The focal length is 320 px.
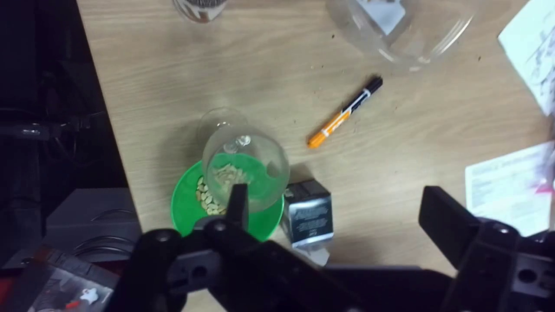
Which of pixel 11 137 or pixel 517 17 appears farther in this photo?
pixel 517 17

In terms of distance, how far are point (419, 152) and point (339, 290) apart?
22.33 inches

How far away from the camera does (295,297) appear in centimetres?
7.6

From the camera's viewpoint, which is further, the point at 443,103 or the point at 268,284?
the point at 443,103

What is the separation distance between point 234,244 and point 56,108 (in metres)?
0.434

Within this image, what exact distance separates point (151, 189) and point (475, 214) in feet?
2.052

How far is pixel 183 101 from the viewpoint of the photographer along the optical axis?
18.06 inches

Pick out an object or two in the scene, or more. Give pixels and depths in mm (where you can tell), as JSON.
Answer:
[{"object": "glass", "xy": [256, 173]}, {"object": "small dark box", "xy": [309, 216], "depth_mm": 483}]

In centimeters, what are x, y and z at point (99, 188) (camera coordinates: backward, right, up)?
(-111.6, -62.9, -10.7)

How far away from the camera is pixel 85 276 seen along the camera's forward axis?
631mm

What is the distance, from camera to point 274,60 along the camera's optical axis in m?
0.476

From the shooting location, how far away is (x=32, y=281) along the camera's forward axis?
60.3cm

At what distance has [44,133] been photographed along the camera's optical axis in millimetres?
368

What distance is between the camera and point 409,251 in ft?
2.095

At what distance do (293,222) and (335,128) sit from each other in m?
0.167

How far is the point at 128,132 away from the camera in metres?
0.452

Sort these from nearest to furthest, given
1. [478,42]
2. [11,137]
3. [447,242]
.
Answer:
1. [447,242]
2. [11,137]
3. [478,42]

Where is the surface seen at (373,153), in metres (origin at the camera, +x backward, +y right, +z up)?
(-0.561, 0.168, 0.008)
